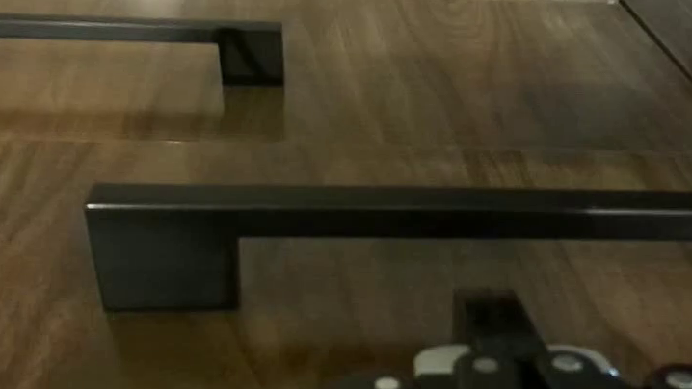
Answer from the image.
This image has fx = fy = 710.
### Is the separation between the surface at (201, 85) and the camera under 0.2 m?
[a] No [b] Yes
a

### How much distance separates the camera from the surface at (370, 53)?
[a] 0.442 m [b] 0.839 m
a

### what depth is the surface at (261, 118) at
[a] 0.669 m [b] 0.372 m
b

